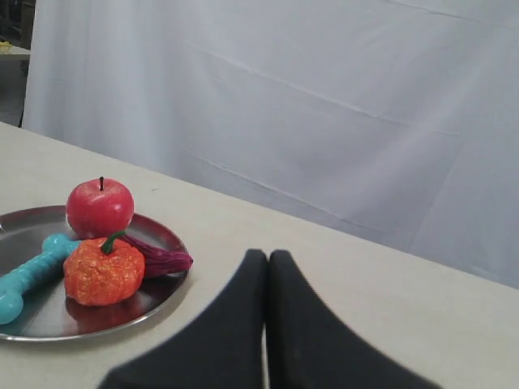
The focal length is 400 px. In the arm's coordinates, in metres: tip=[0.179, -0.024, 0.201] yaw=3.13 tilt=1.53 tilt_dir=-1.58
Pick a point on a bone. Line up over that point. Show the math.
Bone: at (31, 275)
Spot straight below the gripper: below the picture
Gap right in the picture ≈ -0.204 m
Gap up in the picture ≈ 0.246 m
Picture right, in the arm's axes = (cos(yaw), sin(yaw)) = (cos(3.13), sin(3.13)) = (-1.000, 0.012)
Picture up, in the arm's axes = (-sin(yaw), cos(yaw)) = (-0.012, -1.000)
Move = gap right × picture right + gap up × picture up = -0.204 × (-1.000, 0.012) + 0.246 × (-0.012, -1.000) = (0.201, -0.248) m
Goal = tip + move = (0.179, -0.024) + (0.201, -0.248) = (0.380, -0.272) m
Distance to move = √(0.201² + (-0.248)²) = 0.319 m
Lined up already (within 0.02 m)? 0.319 ≥ 0.02, so no
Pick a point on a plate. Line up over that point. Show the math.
Plate: at (154, 301)
Spot straight below the gripper: below the picture
Gap right in the picture ≈ -0.079 m
Gap up in the picture ≈ 0.250 m
Picture right, in the arm's axes = (cos(yaw), sin(yaw)) = (cos(3.13), sin(3.13)) = (-1.000, 0.012)
Picture up, in the arm's axes = (-sin(yaw), cos(yaw)) = (-0.012, -1.000)
Move = gap right × picture right + gap up × picture up = -0.079 × (-1.000, 0.012) + 0.250 × (-0.012, -1.000) = (0.076, -0.251) m
Goal = tip + move = (0.179, -0.024) + (0.076, -0.251) = (0.255, -0.275) m
Distance to move = √(0.076² + (-0.251)²) = 0.262 m
Lined up already (within 0.02 m)? 0.262 ≥ 0.02, so no
